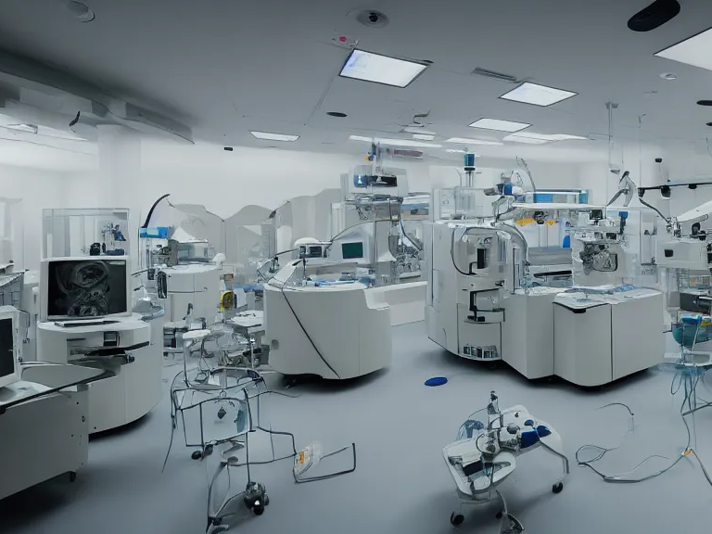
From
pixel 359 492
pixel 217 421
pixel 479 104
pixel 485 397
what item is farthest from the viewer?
pixel 479 104

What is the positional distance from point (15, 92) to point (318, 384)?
3436 mm

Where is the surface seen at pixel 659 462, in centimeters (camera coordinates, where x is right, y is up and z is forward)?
(182, -117, 279)

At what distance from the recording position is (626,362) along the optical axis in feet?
13.1

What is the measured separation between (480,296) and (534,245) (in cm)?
445

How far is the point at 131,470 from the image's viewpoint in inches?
112

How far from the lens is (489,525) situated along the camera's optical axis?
7.42 feet

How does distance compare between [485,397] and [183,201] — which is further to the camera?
[183,201]

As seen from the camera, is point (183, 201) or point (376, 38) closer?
point (376, 38)

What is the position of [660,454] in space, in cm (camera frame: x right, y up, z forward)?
(188, -116, 287)

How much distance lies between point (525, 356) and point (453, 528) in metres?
2.14

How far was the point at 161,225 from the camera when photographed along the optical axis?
5.98 metres

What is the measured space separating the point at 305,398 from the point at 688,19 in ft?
12.2

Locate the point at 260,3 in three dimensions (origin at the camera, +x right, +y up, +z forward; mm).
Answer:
(-523, 1441, 2560)

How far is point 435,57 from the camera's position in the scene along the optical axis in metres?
3.34

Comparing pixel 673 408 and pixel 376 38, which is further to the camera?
pixel 673 408

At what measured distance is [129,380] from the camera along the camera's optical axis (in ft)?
10.7

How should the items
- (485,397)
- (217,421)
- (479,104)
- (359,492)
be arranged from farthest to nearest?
(479,104), (485,397), (217,421), (359,492)

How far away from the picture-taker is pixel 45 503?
99.6 inches

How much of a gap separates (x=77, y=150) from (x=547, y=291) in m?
7.12

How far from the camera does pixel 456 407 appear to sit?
3.72m

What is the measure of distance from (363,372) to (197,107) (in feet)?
10.4

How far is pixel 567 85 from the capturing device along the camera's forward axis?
13.2 feet
